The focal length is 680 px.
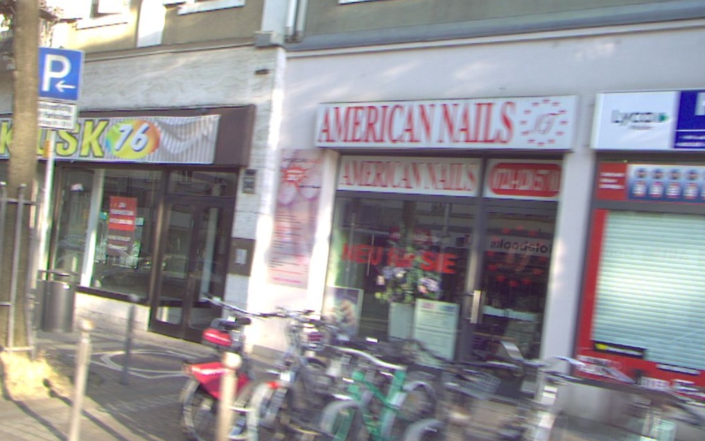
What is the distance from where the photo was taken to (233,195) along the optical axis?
12.7m

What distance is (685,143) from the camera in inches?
284

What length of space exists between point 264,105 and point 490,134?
3605 millimetres

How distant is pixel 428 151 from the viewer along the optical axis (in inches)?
362

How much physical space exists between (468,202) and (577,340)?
2214 mm

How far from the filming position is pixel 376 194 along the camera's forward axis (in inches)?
380

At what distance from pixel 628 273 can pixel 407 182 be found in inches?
124

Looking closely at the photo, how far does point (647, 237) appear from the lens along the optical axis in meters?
7.47

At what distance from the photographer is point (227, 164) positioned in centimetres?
1061

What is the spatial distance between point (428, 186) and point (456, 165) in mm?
466

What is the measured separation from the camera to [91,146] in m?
12.2

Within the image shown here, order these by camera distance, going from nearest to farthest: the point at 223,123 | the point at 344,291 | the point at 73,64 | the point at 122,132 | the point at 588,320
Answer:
1. the point at 588,320
2. the point at 73,64
3. the point at 344,291
4. the point at 223,123
5. the point at 122,132

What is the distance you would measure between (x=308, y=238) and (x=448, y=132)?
2559 millimetres

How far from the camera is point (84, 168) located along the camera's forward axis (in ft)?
43.2

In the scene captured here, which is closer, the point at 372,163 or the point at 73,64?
the point at 73,64

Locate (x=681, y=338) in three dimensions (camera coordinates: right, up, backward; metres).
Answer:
(3.47, -1.20, -7.16)

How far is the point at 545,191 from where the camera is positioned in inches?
330

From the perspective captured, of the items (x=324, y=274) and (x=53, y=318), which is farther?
(x=324, y=274)

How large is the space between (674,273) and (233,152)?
622cm

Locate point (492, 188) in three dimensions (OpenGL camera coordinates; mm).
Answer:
(1776, 378, -8740)

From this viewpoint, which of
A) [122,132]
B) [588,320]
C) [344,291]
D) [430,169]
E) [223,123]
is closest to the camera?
[588,320]

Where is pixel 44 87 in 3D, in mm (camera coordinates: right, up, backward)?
(-3656, 1505, -8280)

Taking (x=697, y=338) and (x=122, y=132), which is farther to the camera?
(x=122, y=132)
